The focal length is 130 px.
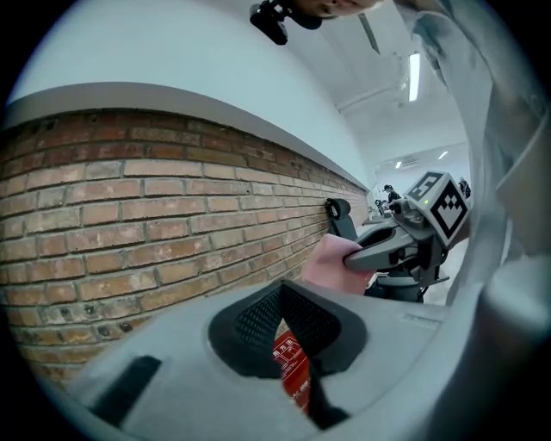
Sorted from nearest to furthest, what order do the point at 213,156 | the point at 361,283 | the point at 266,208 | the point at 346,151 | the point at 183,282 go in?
the point at 361,283, the point at 183,282, the point at 213,156, the point at 266,208, the point at 346,151

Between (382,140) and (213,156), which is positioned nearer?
(213,156)

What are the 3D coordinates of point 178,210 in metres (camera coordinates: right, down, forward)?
(-0.276, -0.023, 0.313)

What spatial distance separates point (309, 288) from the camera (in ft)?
0.28

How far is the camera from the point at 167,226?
28.6 centimetres

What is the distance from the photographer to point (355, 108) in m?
1.81

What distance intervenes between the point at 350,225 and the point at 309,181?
0.54 metres

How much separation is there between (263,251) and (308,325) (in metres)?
0.45

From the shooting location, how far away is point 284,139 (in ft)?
1.83

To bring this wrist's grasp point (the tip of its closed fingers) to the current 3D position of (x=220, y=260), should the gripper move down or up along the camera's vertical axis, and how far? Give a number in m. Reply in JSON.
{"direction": "down", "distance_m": 0.078}

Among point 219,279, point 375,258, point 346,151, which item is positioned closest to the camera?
point 375,258

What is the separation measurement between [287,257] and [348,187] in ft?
4.98

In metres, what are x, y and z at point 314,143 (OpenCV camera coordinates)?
(0.220, -0.441, 0.679)

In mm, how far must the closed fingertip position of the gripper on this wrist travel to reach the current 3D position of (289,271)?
526

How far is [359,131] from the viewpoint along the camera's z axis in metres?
2.42

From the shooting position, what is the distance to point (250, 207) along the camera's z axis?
490 mm

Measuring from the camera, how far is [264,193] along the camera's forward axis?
552 mm

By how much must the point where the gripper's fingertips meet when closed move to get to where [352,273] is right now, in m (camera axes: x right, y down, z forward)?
(0.111, 0.033, 0.069)

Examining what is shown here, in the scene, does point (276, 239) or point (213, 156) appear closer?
point (213, 156)

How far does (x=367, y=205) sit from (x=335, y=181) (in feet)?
7.38

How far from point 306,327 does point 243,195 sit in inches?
18.15

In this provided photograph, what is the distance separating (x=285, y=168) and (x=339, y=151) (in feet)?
2.58

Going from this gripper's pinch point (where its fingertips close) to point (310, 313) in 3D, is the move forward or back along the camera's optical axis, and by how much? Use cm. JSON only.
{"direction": "back", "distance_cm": 4.3}

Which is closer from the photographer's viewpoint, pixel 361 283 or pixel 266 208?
pixel 361 283

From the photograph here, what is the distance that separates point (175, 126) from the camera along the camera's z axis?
0.30 m

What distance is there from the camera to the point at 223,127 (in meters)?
0.44

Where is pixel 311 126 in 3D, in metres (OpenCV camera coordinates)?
(0.215, -0.582, 0.697)
